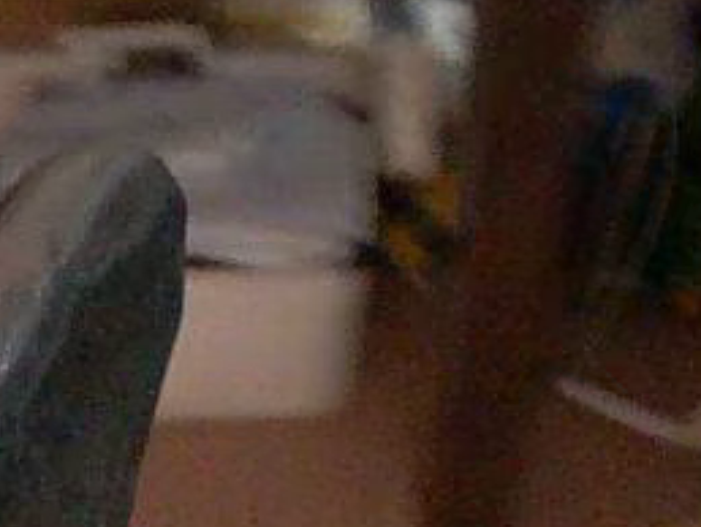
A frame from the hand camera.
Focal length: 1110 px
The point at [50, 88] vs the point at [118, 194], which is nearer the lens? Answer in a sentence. That's the point at [118, 194].
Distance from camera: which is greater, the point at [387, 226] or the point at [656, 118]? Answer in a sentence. It's the point at [387, 226].
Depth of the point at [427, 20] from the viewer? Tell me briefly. 114.1 cm, roughly.
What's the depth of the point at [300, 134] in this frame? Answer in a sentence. It's roughly 103.2 cm from the lens.
